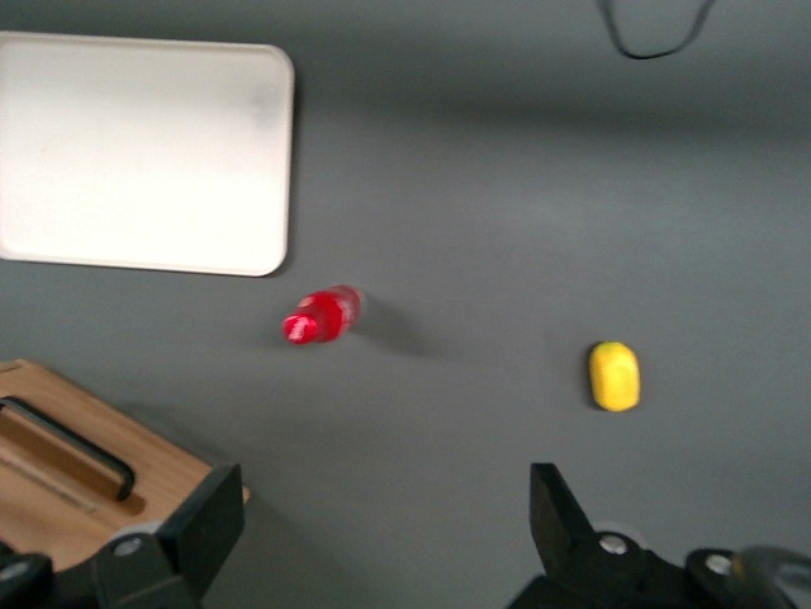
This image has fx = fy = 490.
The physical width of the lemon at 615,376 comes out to 5.5cm.
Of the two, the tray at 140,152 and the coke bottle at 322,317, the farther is the tray.
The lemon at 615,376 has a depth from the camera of 54.3cm.
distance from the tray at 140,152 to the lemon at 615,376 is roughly 61.9cm
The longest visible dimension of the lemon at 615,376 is 7.9cm.
